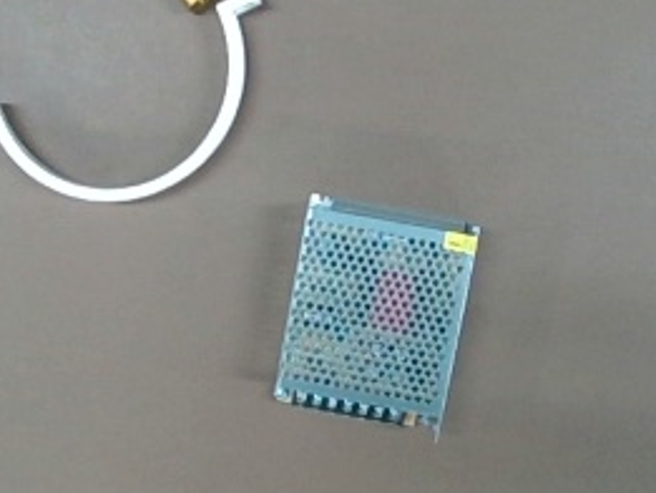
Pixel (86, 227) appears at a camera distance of 23.8 in.
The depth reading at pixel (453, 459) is 24.6 in.
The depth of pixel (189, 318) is 24.1 in.
